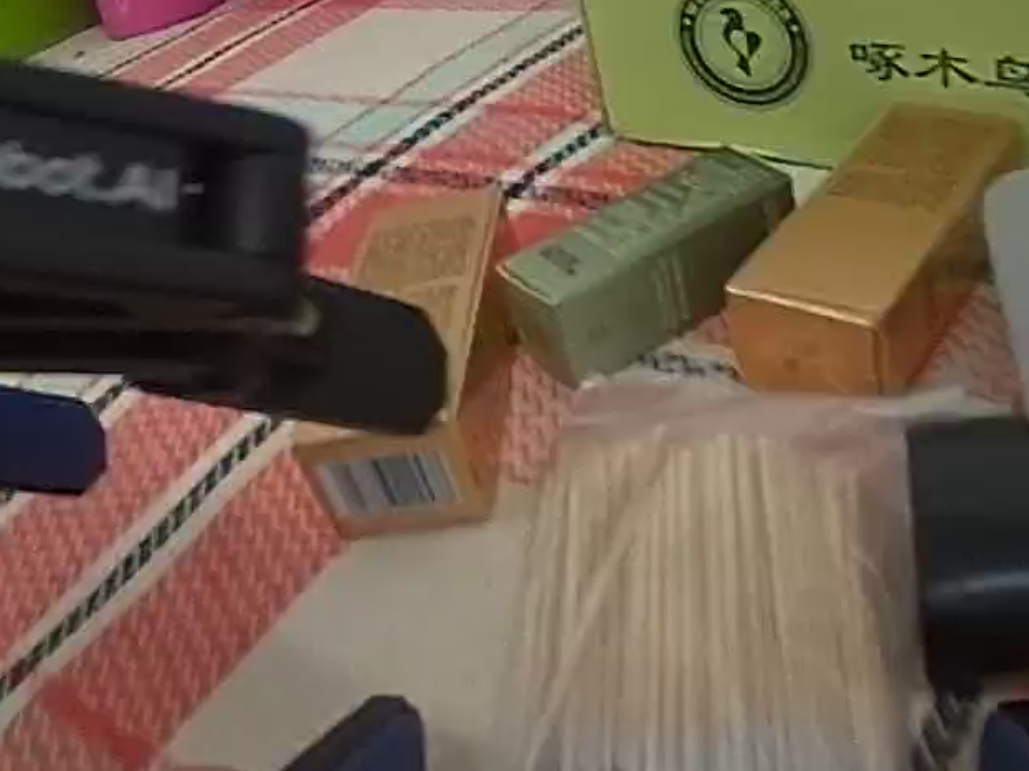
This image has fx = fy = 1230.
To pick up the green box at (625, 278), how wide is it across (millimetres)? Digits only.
29
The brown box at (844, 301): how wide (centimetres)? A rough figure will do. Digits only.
4
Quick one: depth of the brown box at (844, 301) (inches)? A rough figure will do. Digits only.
8
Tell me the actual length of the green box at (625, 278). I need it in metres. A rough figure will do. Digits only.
0.06
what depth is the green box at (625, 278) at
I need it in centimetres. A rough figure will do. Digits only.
24
